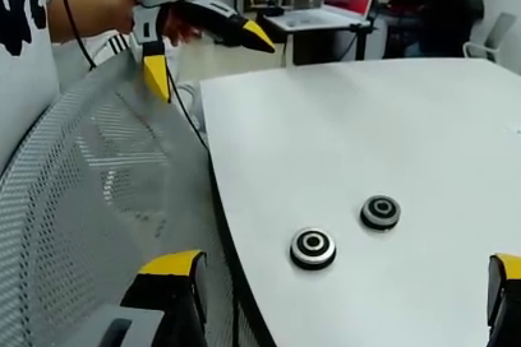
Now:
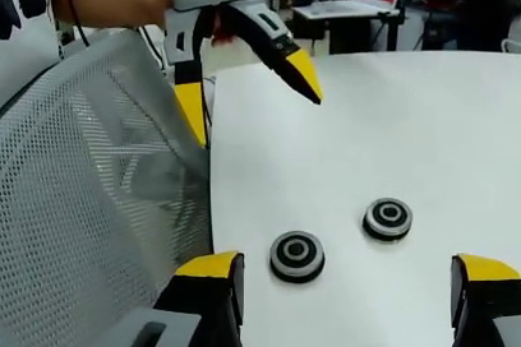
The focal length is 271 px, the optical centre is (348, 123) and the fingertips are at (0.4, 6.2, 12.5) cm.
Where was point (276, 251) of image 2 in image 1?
[296, 243]
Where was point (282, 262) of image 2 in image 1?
[302, 252]
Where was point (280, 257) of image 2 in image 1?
[300, 247]
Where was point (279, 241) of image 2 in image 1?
[298, 235]
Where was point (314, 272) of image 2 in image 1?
[328, 260]
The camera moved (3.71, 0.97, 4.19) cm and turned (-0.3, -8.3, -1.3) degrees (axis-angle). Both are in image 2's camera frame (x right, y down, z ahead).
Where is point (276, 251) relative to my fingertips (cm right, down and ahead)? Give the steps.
Same point in image 1: (296, 243)
Lens distortion: large, but it has little effect on this depth
With the camera's turn undone = (296, 243) rotated by (0.3, 8.3, 1.3) degrees = (333, 238)
Parallax in x = 333 - 276 = 57 px
Pixels from centre = 333 - 348 = -15 px
Depth = (focal length × move right - pixels from centre × move ahead) / parallax = (271 × 3.71 - (-15) × 4.19) / 57 = (1005.41 - (-62.85)) / 57 = 1068.26 / 57 = 18.7 cm
Right of the camera ≈ -5.5 cm
Down from the camera ≈ 9.9 cm
Offset = (right, down, depth) - fingertips = (-5.5, 9.9, 18.7) - (0.4, 6.2, 12.5) = (-5.9, 3.7, 6.2) cm
If I closed now, would that point be between the fingertips? no
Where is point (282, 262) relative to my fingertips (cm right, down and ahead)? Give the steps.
Same point in image 1: (302, 252)
Lens distortion: large, but it has little effect on this depth
With the camera's turn undone = (302, 252) rotated by (0.3, 8.3, 1.3) degrees = (339, 248)
Parallax in x = 339 - 282 = 57 px
Pixels from centre = 339 - 348 = -9 px
Depth = (focal length × move right - pixels from centre × move ahead) / parallax = (271 × 3.71 - (-9) × 4.19) / 57 = (1005.41 - (-37.71)) / 57 = 1043.12 / 57 = 18.3 cm
Right of the camera ≈ -5.0 cm
Down from the camera ≈ 10.6 cm
Offset = (right, down, depth) - fingertips = (-5.0, 10.6, 18.3) - (0.4, 6.2, 12.5) = (-5.4, 4.4, 5.8) cm
If I closed now, would that point be between the fingertips? no
